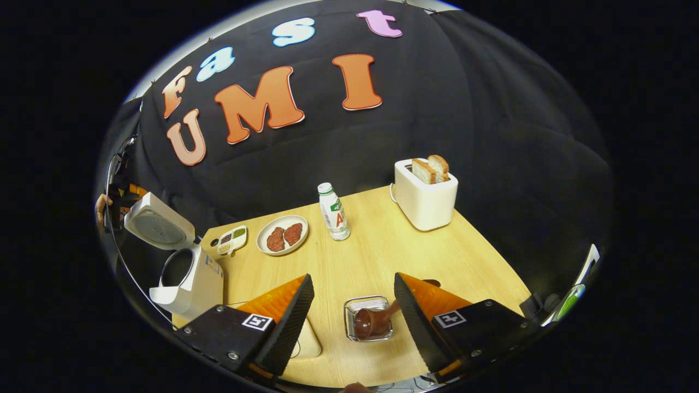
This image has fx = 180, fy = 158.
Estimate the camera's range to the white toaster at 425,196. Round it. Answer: 39 centimeters.
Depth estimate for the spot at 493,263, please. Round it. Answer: 29 centimeters.
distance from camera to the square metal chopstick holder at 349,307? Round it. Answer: 24 centimeters.
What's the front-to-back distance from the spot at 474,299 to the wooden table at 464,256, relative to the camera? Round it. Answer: 11 centimeters.
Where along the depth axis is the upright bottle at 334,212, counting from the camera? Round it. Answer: 46 centimeters.
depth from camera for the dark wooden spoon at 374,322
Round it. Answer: 19 centimeters.
